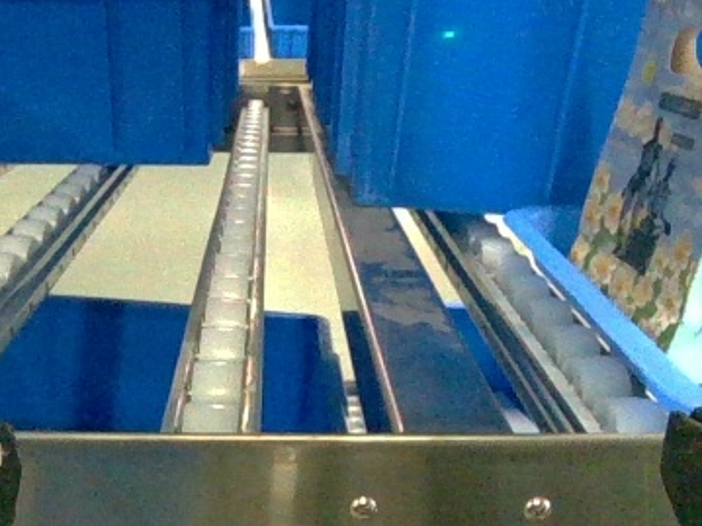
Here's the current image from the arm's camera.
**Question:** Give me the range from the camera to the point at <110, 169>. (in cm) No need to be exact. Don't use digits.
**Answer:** seventy-five centimetres

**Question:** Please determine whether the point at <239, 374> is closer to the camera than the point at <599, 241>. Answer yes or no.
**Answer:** yes

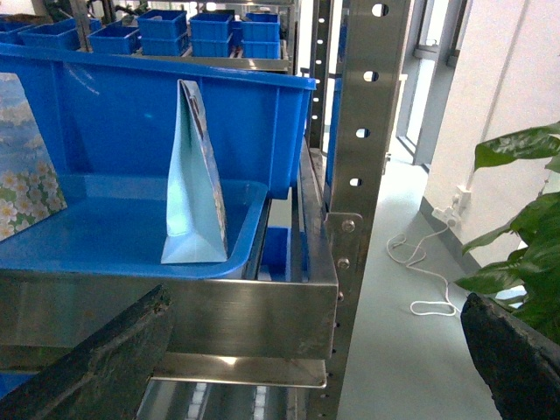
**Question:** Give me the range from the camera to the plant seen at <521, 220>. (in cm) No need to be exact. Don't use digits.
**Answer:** eighty-nine centimetres

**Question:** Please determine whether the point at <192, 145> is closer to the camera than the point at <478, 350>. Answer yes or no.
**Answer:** no

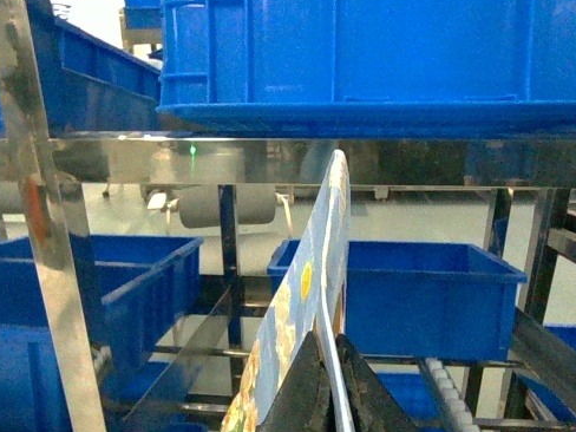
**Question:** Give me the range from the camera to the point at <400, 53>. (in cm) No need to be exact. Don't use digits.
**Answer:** thirty-five centimetres

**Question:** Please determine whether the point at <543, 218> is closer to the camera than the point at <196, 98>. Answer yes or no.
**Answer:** no

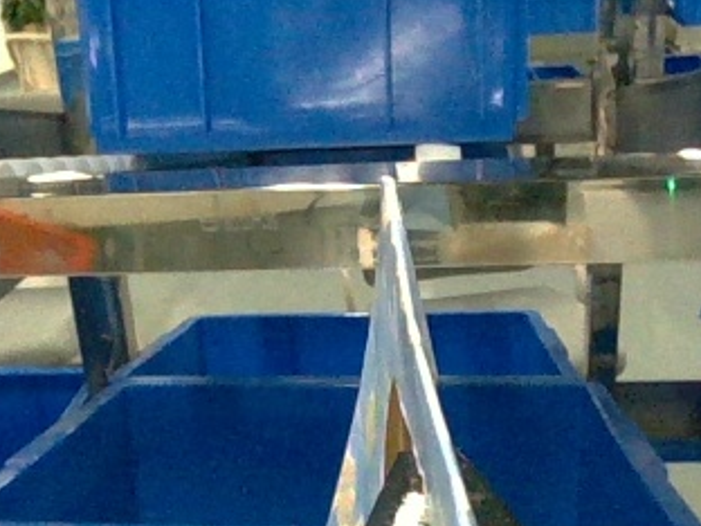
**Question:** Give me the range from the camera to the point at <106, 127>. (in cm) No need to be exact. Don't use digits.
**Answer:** sixty-eight centimetres

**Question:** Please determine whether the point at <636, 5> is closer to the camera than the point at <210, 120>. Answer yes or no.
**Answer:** no

